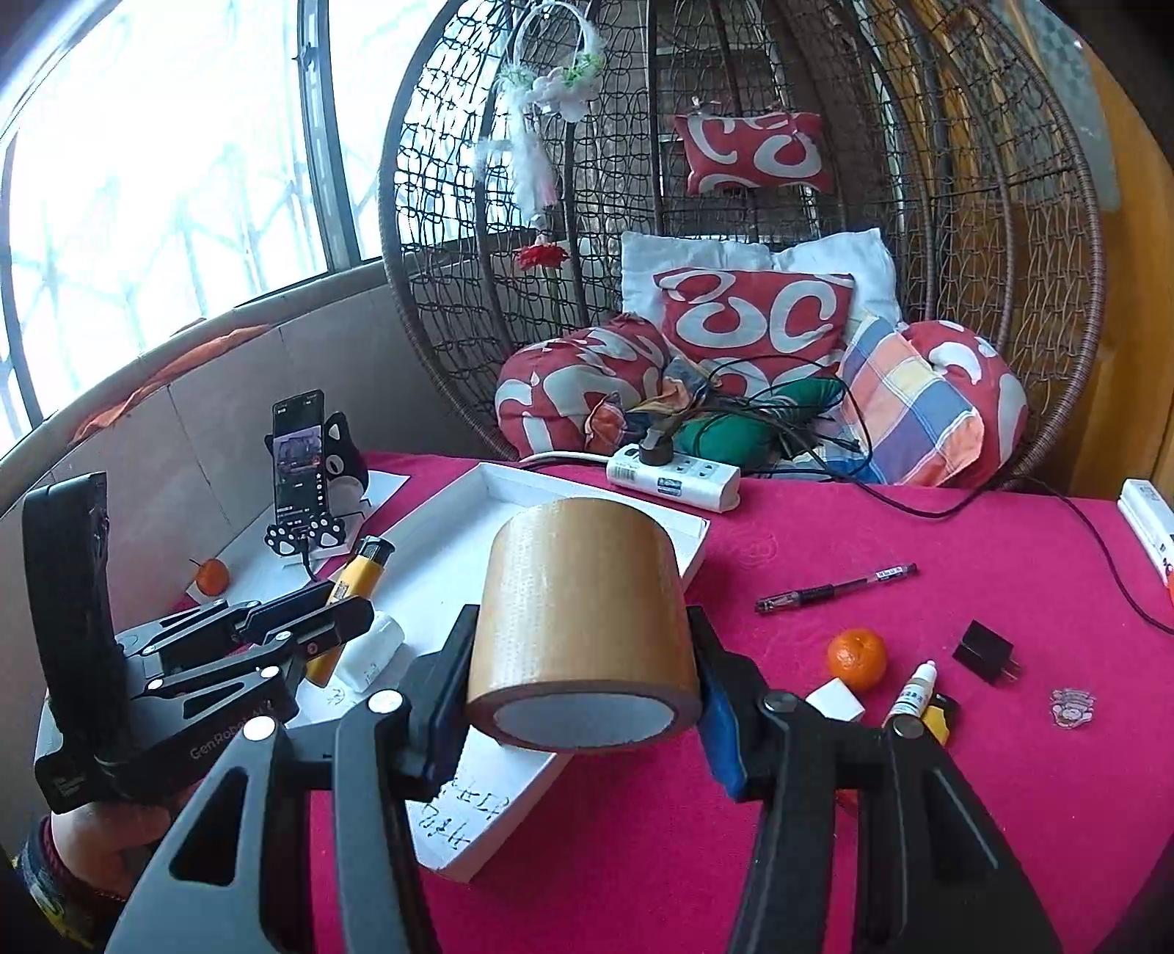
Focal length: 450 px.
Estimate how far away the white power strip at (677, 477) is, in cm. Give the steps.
True span ≈ 12.9 cm
Opposite edges: (609, 460), (737, 492)
Apparent span = √((737 − 609)² + (492 − 460)²) = 132 px
Depth = focal length × true span / apparent span = 450 × 12.9 / 132 = 44.0 cm
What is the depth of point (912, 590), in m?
0.28
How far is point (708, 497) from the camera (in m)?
0.39
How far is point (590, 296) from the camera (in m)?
0.84
